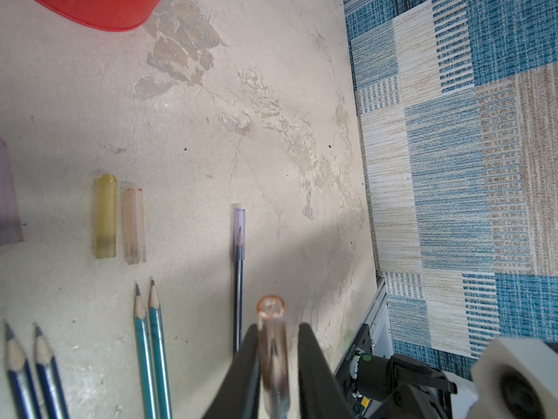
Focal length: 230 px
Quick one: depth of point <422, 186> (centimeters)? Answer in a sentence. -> From the viewpoint of this photo, point <422, 186> is 58.1 centimeters away.
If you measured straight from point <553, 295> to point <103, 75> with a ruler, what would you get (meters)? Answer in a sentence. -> Measured point to point, point <553, 295> and point <103, 75> are 0.789 meters apart.
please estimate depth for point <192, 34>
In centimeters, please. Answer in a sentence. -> Point <192, 34> is at a depth of 21.4 centimeters.
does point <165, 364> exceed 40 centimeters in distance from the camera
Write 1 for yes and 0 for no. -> 0
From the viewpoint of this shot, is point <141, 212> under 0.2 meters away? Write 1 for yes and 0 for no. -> 1
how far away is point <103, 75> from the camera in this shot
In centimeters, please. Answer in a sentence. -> From the lens, point <103, 75> is about 15.4 centimeters away.
